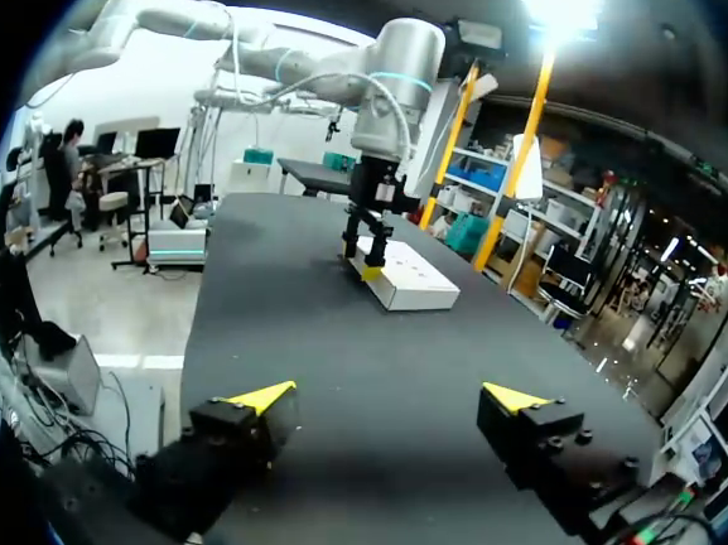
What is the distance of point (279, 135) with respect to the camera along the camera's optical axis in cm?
273.5

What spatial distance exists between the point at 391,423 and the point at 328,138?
7.884ft

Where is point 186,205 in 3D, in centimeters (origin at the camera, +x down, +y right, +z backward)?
(-49.1, -127.3, -153.1)

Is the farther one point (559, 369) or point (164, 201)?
point (164, 201)

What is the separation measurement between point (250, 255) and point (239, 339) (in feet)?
0.71

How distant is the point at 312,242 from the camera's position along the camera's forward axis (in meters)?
0.57

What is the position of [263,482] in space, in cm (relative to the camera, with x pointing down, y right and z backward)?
(15.3, -7.9, -14.0)

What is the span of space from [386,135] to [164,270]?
1892mm

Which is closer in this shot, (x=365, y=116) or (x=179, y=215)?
(x=365, y=116)

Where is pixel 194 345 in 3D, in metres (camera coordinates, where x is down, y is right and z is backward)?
(0.075, -0.185, -0.236)

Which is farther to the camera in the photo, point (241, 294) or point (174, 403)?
point (174, 403)

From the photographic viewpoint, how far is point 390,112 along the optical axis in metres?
0.31

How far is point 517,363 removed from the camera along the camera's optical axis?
359 mm

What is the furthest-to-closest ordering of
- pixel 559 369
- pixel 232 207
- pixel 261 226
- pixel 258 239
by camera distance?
pixel 232 207
pixel 261 226
pixel 258 239
pixel 559 369

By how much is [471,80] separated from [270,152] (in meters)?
2.28

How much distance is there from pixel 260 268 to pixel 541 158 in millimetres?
2983

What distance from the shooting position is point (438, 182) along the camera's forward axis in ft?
4.06

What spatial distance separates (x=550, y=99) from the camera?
6.740 ft

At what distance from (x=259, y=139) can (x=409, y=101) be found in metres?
2.99

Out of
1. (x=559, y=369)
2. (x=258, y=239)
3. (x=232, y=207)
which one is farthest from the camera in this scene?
(x=232, y=207)

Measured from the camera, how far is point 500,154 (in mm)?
2829

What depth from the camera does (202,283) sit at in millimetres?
334

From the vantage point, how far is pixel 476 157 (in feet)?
9.86
